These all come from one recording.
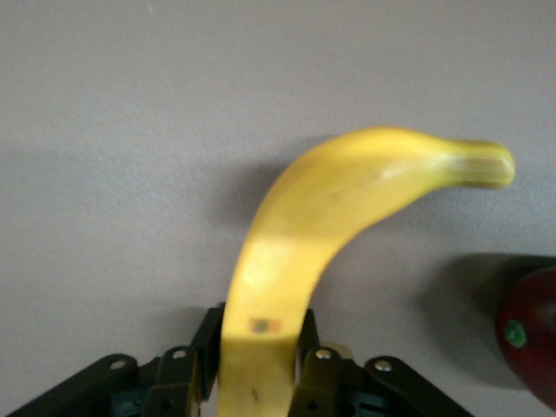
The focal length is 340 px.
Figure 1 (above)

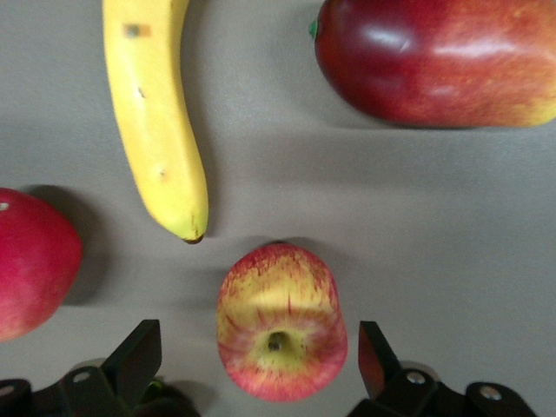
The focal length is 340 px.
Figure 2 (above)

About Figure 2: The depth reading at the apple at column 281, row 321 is 150 mm.
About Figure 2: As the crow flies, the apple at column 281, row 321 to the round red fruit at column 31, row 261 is 123 mm.
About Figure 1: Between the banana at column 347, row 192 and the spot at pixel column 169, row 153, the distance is 86 mm.
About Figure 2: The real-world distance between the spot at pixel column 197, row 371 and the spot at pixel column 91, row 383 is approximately 142 mm.
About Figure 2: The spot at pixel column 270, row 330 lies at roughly 154 mm from the camera.
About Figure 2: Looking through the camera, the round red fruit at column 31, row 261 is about 160 mm away.
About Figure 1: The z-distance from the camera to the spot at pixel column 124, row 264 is 162 mm.
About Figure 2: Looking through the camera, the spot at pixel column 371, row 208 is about 204 mm away.
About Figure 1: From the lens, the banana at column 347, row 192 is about 124 mm away.
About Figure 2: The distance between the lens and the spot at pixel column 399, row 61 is 135 mm.
